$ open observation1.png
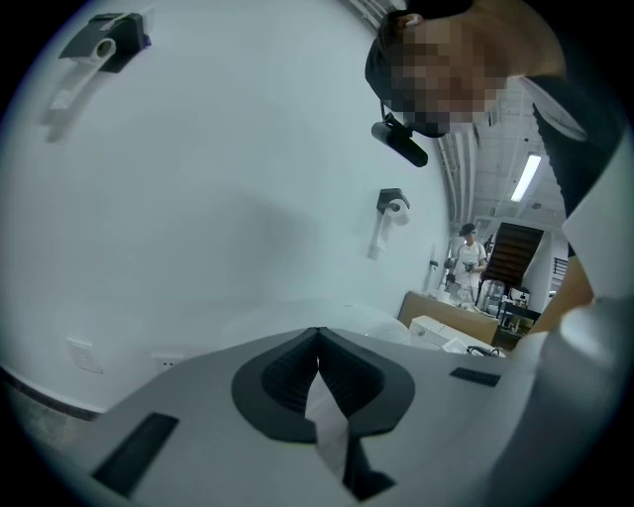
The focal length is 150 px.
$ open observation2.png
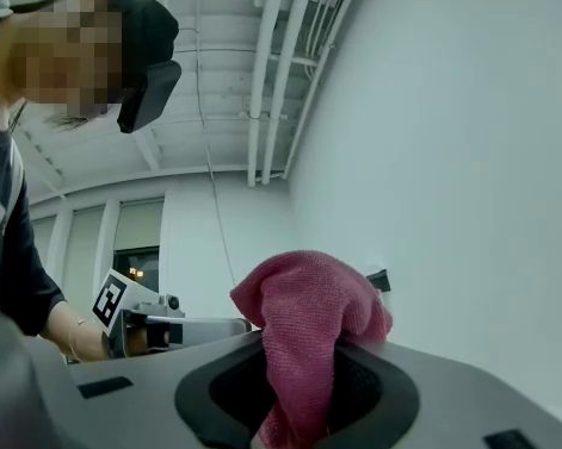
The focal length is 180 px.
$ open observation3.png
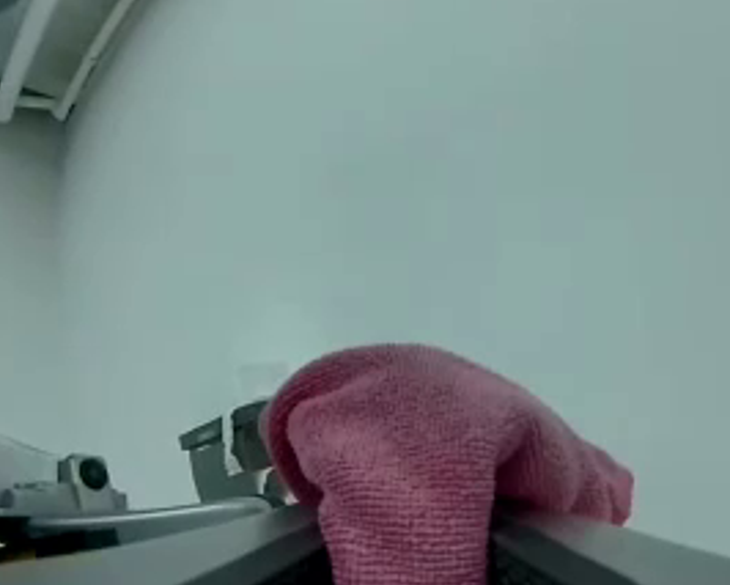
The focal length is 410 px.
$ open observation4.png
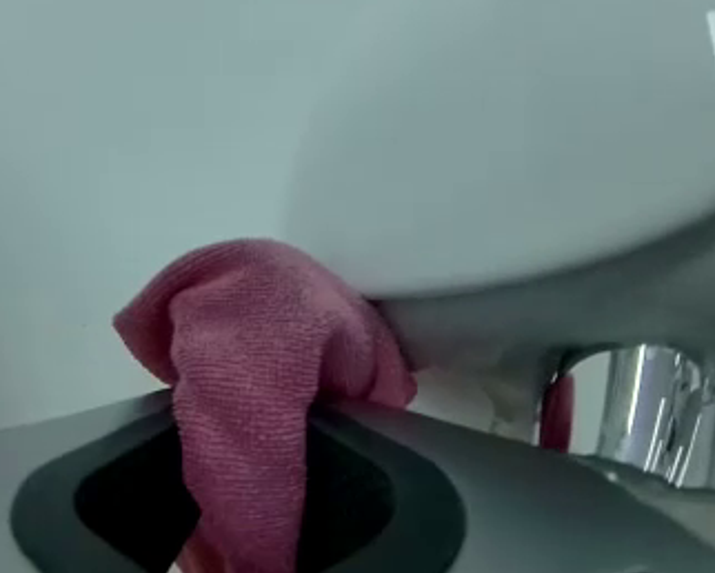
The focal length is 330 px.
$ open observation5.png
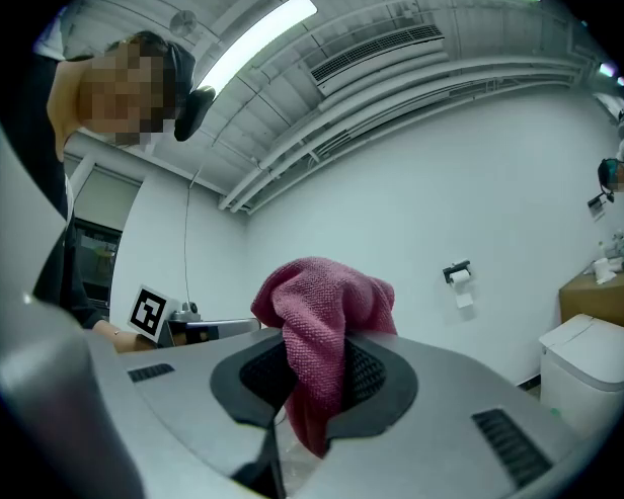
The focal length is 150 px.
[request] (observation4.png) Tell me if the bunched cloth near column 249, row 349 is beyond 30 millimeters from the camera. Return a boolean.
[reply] True
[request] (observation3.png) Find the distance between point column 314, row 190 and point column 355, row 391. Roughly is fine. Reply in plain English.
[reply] Around 482 millimeters, point to point.
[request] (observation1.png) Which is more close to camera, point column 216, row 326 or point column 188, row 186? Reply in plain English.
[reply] Point column 188, row 186 is in front.
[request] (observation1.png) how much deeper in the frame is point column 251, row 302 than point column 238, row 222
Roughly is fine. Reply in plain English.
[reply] 50 millimeters behind.
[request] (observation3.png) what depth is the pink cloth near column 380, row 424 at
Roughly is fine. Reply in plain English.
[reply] Close to 86 millimeters.
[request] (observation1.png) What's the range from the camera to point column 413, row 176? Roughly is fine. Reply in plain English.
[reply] 908 millimeters from the camera.
